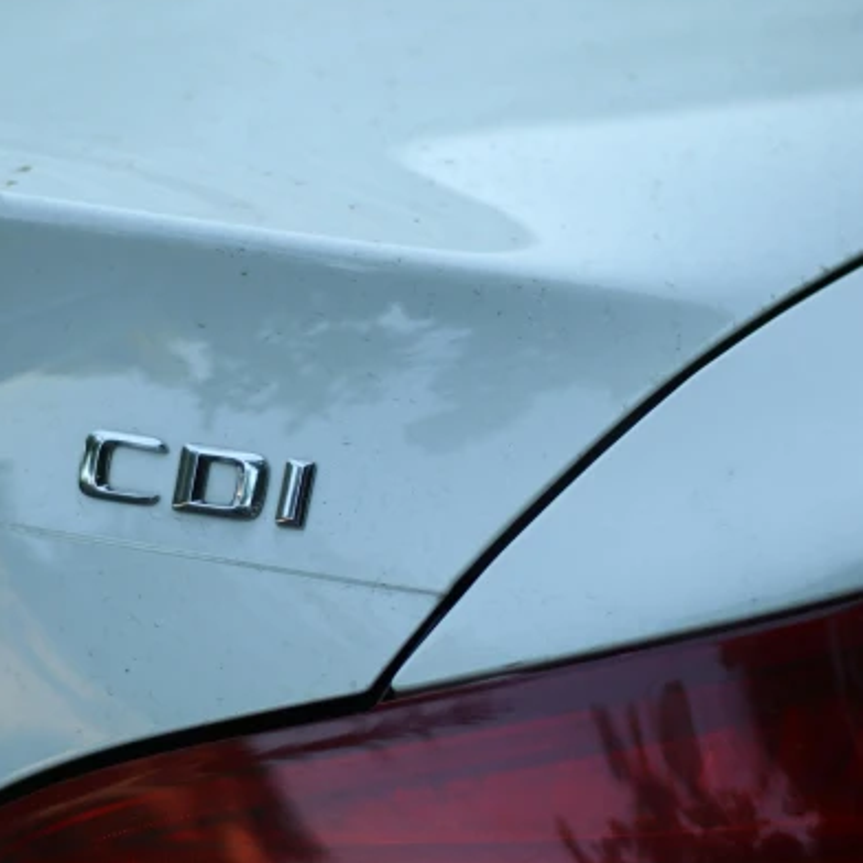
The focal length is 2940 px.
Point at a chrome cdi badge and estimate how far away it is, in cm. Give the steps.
Position in the image: (199, 478)
Edges: (82, 463), (311, 496)
Size in the image = √((311 − 82)² + (496 − 463)²) = 231 px
Actual size ≈ 7.8 cm
Depth = focal length × actual size / size in the image = 2940 × 7.8 / 231 = 99.3 cm
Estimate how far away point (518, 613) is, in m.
0.983
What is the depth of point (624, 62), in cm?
117.3
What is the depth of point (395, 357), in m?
0.989
